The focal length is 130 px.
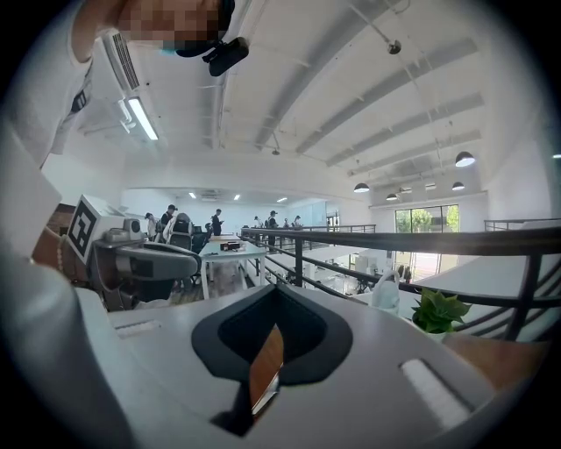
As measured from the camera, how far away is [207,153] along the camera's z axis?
331.3 centimetres

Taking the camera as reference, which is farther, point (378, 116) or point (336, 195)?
point (336, 195)

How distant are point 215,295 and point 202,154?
11.796 feet

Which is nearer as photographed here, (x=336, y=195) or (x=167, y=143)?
(x=167, y=143)

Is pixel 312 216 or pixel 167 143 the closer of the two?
pixel 167 143

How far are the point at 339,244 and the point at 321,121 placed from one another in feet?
11.610

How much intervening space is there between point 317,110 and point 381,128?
193.0cm

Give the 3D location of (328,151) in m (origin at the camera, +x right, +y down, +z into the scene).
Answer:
(1.726, -2.402, 4.169)

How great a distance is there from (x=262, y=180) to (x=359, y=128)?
10.535ft

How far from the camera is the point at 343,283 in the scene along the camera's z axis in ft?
15.788

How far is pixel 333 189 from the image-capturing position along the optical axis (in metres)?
5.093

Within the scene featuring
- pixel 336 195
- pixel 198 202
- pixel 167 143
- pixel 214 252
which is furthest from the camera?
pixel 336 195

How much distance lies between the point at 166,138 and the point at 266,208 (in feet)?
13.061

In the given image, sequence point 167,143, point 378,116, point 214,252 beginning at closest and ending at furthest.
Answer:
1. point 214,252
2. point 378,116
3. point 167,143

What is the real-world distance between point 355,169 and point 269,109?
4.098m

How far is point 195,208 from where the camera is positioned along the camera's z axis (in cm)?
448.7

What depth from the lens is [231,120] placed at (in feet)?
8.544

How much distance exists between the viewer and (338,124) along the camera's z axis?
107.75 inches

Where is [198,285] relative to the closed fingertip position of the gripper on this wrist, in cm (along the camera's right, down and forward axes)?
(-142.6, 111.6, 190.9)

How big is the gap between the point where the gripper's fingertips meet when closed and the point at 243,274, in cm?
294.8

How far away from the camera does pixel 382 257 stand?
5000 millimetres

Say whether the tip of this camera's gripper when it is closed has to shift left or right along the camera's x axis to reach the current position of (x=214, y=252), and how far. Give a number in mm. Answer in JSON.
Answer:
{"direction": "left", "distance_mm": 761}

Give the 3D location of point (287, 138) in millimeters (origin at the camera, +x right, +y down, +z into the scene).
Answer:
(249, -2448, 3635)

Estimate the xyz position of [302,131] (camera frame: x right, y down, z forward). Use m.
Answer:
(0.684, -2.506, 3.337)

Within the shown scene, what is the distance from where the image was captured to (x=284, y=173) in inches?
168.20

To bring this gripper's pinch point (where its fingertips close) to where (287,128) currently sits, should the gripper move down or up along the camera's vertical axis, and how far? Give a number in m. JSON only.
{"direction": "up", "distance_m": 2.534}

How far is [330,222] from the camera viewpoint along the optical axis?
18.041 feet
